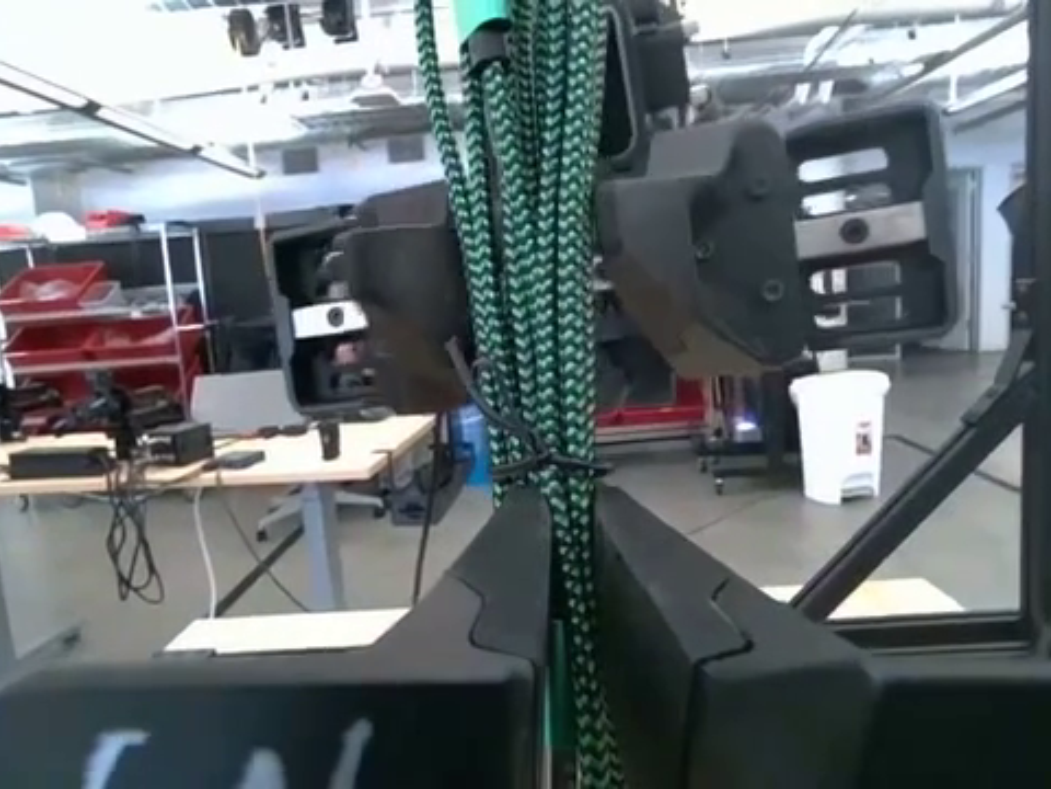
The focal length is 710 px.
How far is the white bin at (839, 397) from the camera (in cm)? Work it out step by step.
Physical span ≈ 39.8 cm
Opposite edges: (800, 437), (881, 437)
Span in pixels = 881 - 800 = 81 px
Distance = focal length · physical span / span in pixels = 710 · 39.8 / 81 = 348.9 cm
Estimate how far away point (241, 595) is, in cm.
275.9
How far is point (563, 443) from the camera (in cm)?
10.4
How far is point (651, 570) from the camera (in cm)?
7.7
